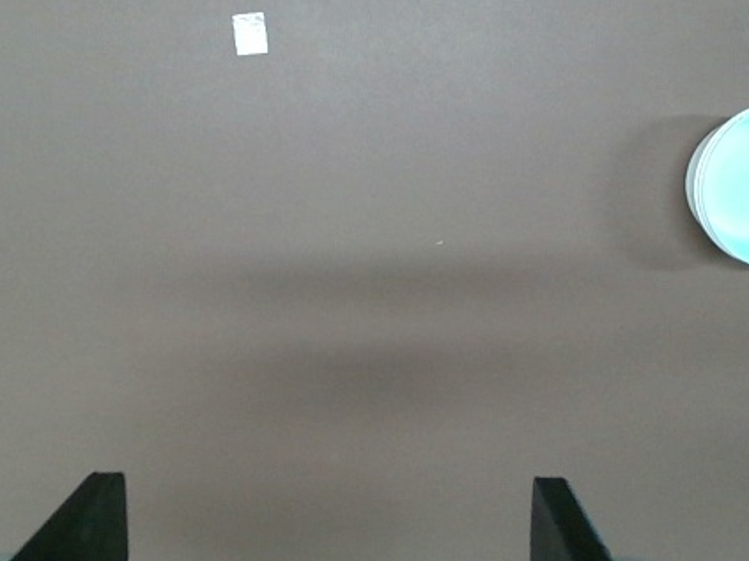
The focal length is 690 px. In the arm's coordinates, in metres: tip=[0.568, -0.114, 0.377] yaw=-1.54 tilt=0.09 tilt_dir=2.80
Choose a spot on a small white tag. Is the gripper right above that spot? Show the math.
Small white tag: at (250, 32)
Going straight down, the gripper lands at: (378, 224)
Error right in the image ≈ -0.095 m
Error up in the image ≈ 0.150 m
Image right, in the arm's axes = (cos(yaw), sin(yaw)) = (cos(-1.54), sin(-1.54)) = (0.031, -1.000)
Image up, in the arm's axes = (-sin(yaw), cos(yaw)) = (1.000, 0.031)
Move = error right · image right + error up · image up = -0.095 · (0.031, -1.000) + 0.150 · (1.000, 0.031) = (0.147, 0.100) m
Goal = tip + move = (0.568, -0.114) + (0.147, 0.100) = (0.715, -0.014) m
Length of the move = √(0.147² + 0.100²) = 0.178 m
Lined up (within 0.02 m)? 0.178 ≥ 0.02, so no
